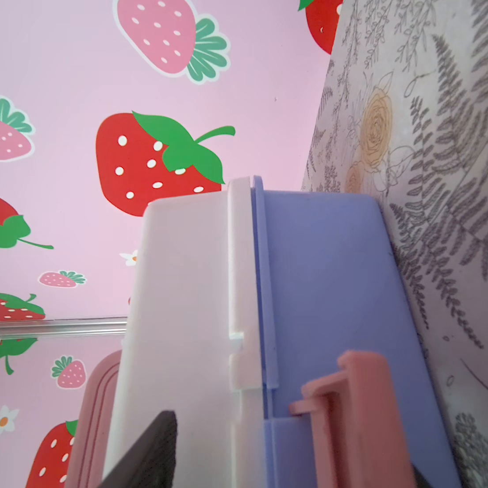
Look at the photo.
Q1. How much distance separates the camera from the pink latch?
A) 1.1 inches
B) 0.5 inches
C) 2.2 inches
D) 0.3 inches
A1. C

Q2. How far must the arm move sideways so the gripper is aligned with the pink latch?
A2. right 0.8 inches

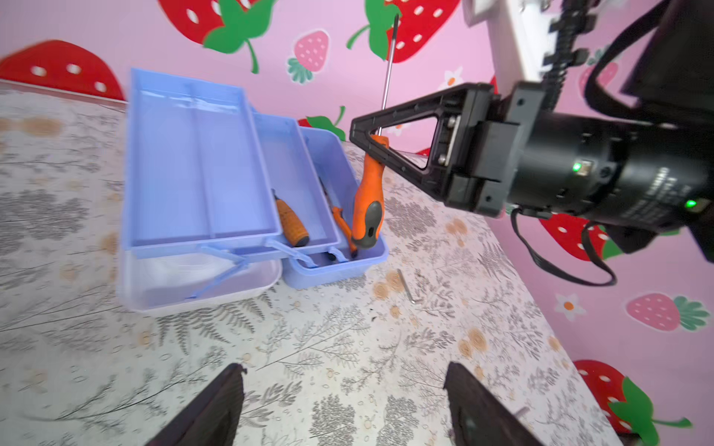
Q3. How much distance separates the camera from the screwdriver at column 368, row 217?
A) 7.8 inches
B) 5.0 inches
C) 3.3 inches
D) 12.0 inches
A3. A

Q4. How far must the arm move sideways so the gripper is aligned with the tool kit at column 227, row 169?
A) left 5.4 inches
B) right 5.4 inches
A4. A

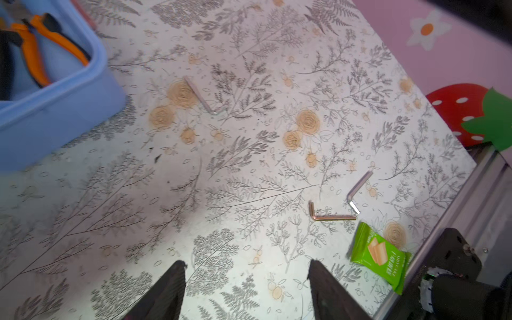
Q5. How much distance separates the camera from the pliers at column 43, row 23?
A) 7.7 inches
B) 27.1 inches
C) 4.1 inches
D) 14.4 inches
A5. A

Q6. How far must the arm move sideways so the gripper is aligned with the pliers at column 43, row 23?
A) right 8.7 inches
B) left 8.7 inches
A6. B

